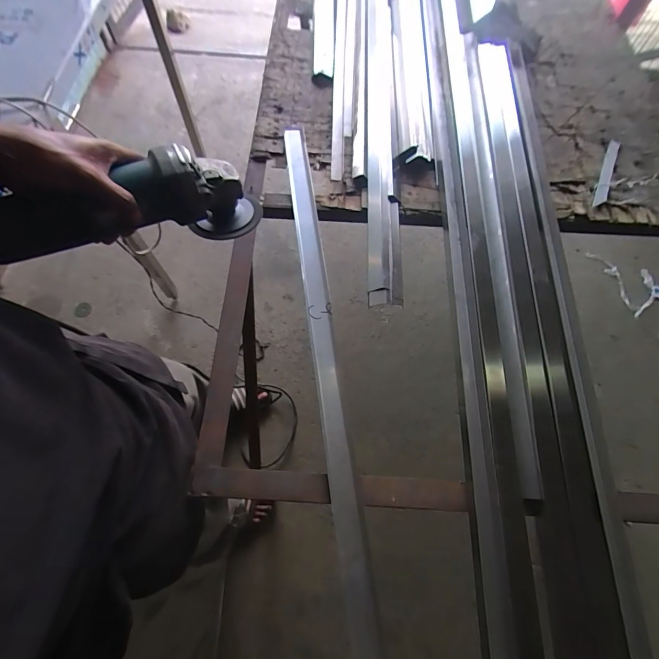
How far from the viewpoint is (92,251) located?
1538 mm

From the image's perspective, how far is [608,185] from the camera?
0.704 m

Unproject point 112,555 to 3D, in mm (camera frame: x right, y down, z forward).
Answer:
(-203, 211, 335)

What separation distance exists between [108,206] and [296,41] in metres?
0.811

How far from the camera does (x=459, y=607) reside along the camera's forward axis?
1047 mm

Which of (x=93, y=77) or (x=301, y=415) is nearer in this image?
(x=301, y=415)

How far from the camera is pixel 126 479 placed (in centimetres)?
36.3

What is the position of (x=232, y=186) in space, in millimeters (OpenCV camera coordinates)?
(-112, -164, 412)

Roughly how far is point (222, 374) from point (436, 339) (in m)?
1.021

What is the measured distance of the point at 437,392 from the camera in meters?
1.312

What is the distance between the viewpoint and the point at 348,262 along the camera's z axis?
5.163 ft

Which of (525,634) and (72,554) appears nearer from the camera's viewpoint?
(72,554)

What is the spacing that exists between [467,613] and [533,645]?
0.742m

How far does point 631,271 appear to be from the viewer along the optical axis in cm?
155.4

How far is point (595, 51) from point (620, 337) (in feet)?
3.407

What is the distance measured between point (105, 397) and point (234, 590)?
1020mm

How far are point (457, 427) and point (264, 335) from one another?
78.5 centimetres

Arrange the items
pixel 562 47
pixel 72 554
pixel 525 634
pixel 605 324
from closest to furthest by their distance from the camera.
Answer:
pixel 72 554 → pixel 525 634 → pixel 562 47 → pixel 605 324

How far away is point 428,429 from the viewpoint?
1264 mm

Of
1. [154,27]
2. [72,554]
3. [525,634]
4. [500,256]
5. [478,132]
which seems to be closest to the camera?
[72,554]

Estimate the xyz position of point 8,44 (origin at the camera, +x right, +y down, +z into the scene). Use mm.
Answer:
(-711, -631, 795)

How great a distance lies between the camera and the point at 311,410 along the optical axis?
1.292 m

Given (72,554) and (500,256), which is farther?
(500,256)
